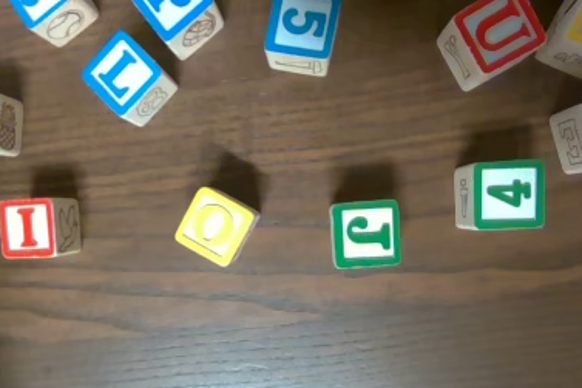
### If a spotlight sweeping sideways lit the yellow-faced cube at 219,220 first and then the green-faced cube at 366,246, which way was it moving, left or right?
right

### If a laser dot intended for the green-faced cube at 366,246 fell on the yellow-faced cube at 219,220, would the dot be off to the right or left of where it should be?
left

